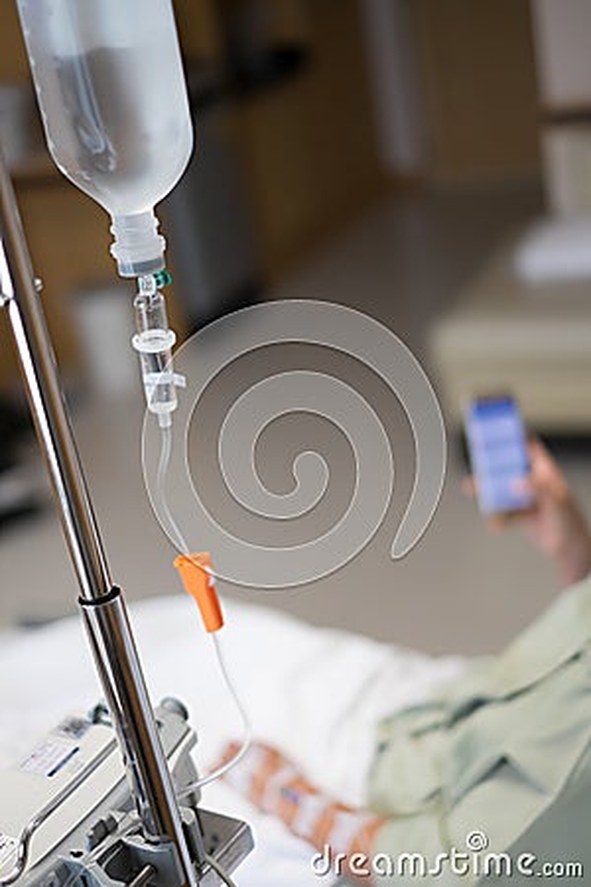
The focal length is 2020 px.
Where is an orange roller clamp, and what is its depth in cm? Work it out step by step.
Pixel: (201, 588)
Opposite edges: (188, 554), (217, 629)
Span in the image = √((217 − 188)² + (629 − 554)²) = 80 px
True span ≈ 5.4 cm
Depth = focal length × true span ÷ span in the image = 2020 × 5.4 ÷ 80 = 136.3 cm
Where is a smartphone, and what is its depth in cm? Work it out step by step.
Pixel: (499, 454)
Opposite edges: (489, 397), (507, 513)
Span in the image = √((507 − 489)² + (513 − 397)²) = 117 px
True span ≈ 12.1 cm
Depth = focal length × true span ÷ span in the image = 2020 × 12.1 ÷ 117 = 208.9 cm
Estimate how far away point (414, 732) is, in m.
1.775
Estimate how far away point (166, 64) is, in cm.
125.7
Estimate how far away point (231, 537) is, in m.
1.361
